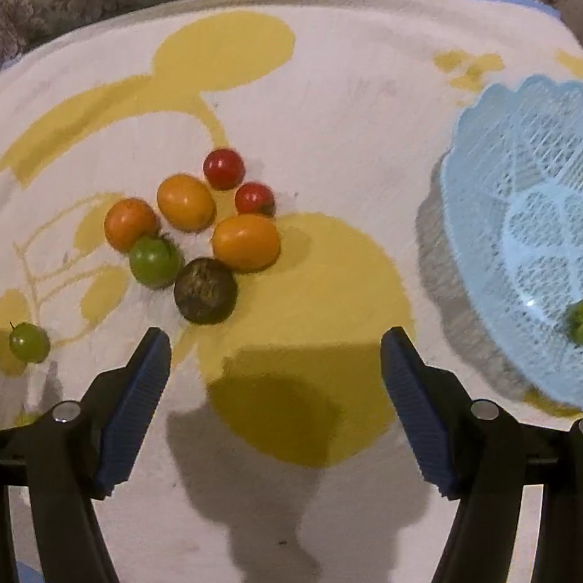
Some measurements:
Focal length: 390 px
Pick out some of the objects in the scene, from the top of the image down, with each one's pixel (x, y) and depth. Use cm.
red cherry tomato: [223, 168]; 26.5 cm
red cherry tomato: [252, 197]; 24.9 cm
orange tomato: [183, 200]; 25.2 cm
orange tomato: [127, 220]; 24.7 cm
orange tomato: [244, 243]; 22.8 cm
green tomato: [155, 262]; 23.8 cm
green tomato: [28, 342]; 23.4 cm

